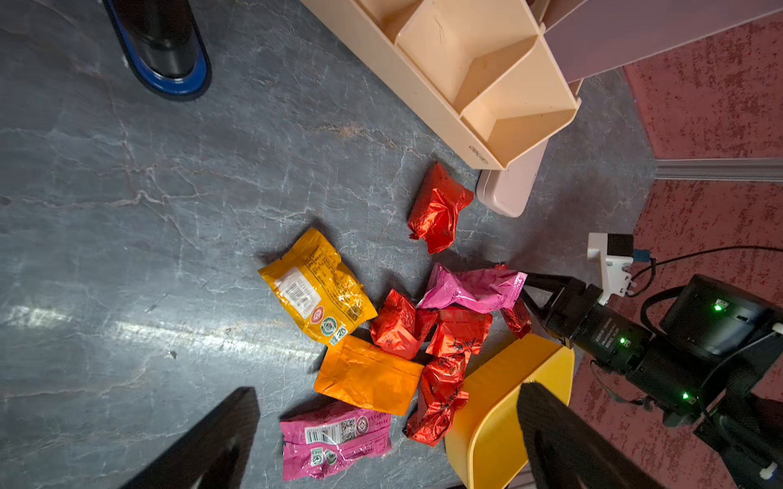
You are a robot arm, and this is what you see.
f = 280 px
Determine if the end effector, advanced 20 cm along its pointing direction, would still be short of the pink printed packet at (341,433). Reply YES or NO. NO
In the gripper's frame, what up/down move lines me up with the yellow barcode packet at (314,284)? down by 3.7 cm
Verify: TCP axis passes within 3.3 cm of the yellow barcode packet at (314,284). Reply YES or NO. NO
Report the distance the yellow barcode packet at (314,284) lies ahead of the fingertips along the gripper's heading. about 11.7 cm
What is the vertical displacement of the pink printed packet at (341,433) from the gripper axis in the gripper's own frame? down by 18.1 cm
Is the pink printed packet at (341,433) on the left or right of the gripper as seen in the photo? left
